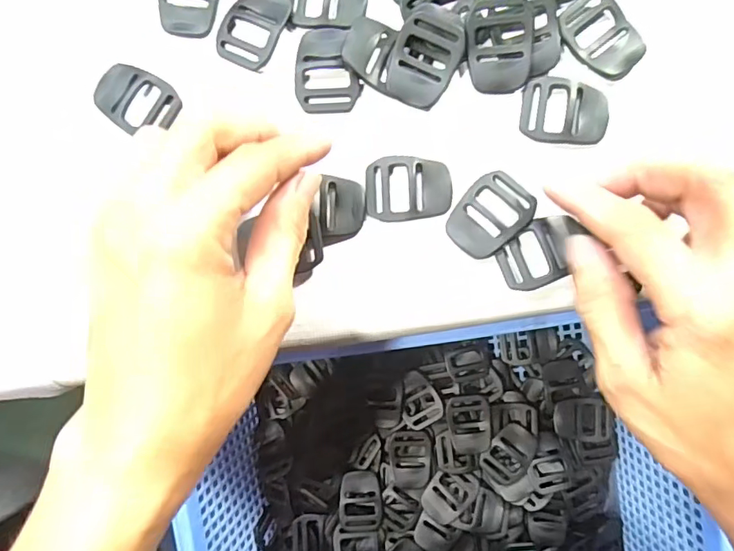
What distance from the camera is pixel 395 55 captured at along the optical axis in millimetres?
225

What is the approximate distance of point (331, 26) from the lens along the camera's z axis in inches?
9.21

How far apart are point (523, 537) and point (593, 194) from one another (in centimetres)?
26.2

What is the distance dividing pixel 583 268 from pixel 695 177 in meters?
0.05

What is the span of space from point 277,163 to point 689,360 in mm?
152

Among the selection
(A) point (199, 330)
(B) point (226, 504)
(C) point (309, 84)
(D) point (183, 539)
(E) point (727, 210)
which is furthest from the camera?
(B) point (226, 504)

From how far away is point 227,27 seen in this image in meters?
0.23

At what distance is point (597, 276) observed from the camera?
0.646 feet

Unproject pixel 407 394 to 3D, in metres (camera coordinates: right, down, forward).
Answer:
(0.028, 0.083, 0.355)

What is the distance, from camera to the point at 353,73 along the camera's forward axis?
23.0cm

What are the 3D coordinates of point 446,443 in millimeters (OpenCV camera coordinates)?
(54, 114, 348)

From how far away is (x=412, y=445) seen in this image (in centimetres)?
35.6

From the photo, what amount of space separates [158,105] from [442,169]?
0.434 ft

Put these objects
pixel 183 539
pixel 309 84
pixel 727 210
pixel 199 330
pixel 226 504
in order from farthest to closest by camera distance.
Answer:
1. pixel 226 504
2. pixel 183 539
3. pixel 309 84
4. pixel 727 210
5. pixel 199 330

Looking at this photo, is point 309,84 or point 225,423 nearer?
point 225,423

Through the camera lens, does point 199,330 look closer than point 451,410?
Yes

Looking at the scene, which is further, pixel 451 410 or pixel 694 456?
pixel 451 410

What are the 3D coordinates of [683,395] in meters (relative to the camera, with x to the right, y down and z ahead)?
(0.107, 0.041, 0.173)

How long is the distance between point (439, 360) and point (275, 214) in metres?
0.21

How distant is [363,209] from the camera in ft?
0.75

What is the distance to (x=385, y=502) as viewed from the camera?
13.76 inches

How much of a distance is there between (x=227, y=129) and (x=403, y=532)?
292 millimetres

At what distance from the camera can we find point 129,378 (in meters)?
0.15
